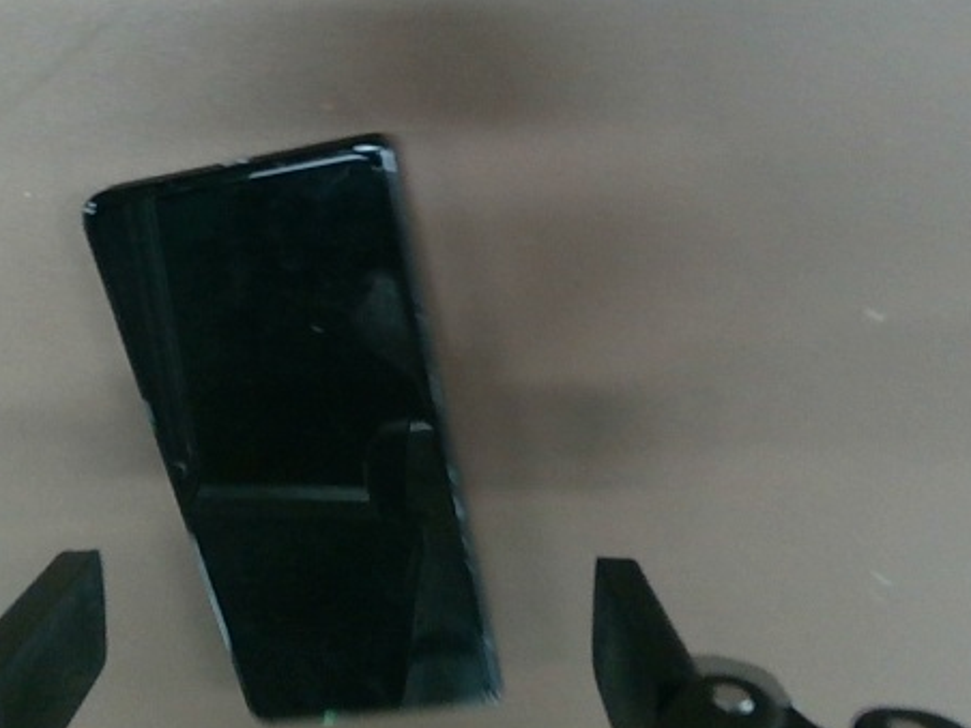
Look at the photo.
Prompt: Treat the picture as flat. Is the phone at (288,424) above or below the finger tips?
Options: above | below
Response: above

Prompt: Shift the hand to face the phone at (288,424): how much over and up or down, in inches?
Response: left by 0.7 inches, up by 0.7 inches

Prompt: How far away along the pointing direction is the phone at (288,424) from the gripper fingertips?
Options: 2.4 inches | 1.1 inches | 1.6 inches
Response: 1.6 inches

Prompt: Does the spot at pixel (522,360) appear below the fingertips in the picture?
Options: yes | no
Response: no

